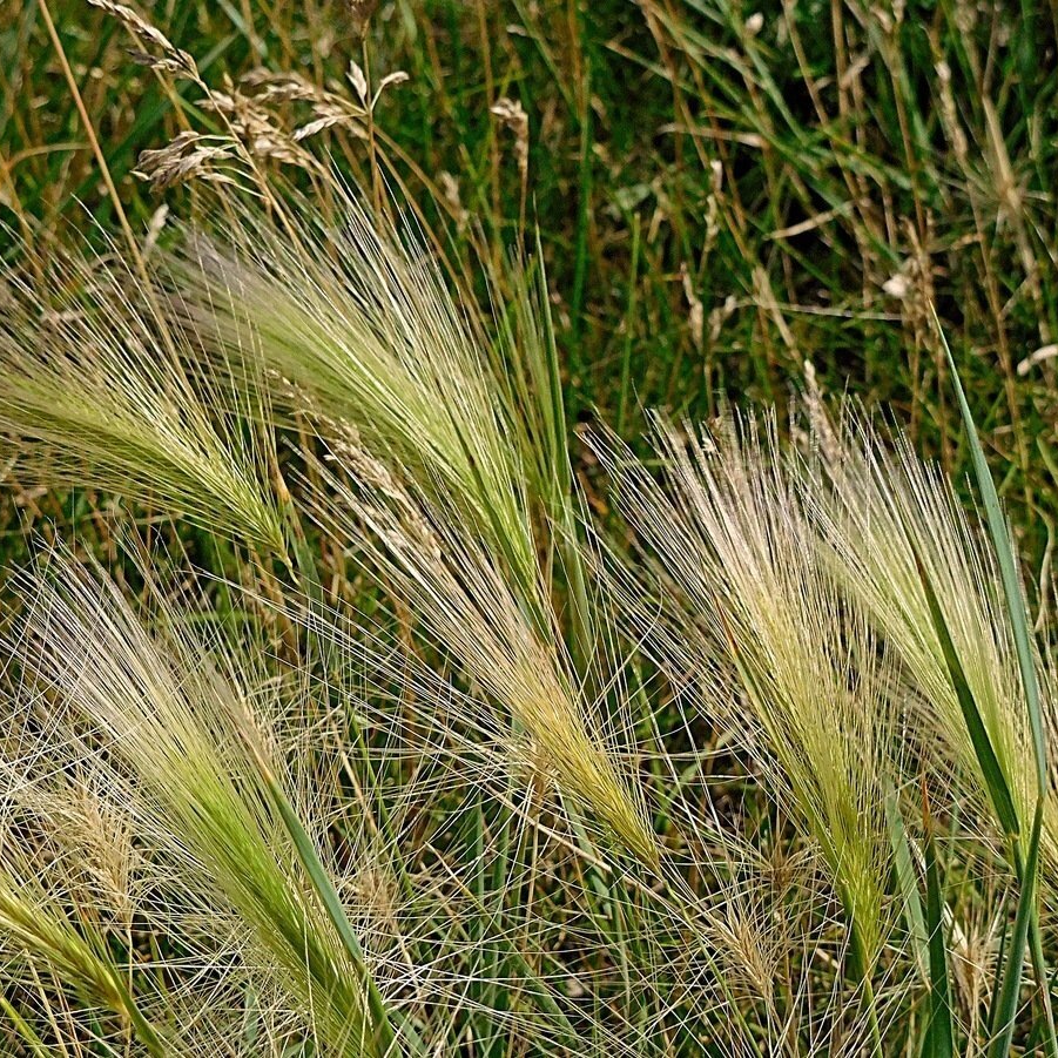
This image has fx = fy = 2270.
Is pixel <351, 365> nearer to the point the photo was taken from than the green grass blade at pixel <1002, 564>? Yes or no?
No.
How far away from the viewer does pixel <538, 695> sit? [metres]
0.424 metres.
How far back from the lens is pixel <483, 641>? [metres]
0.428 metres.
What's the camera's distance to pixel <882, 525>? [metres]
0.439 metres.
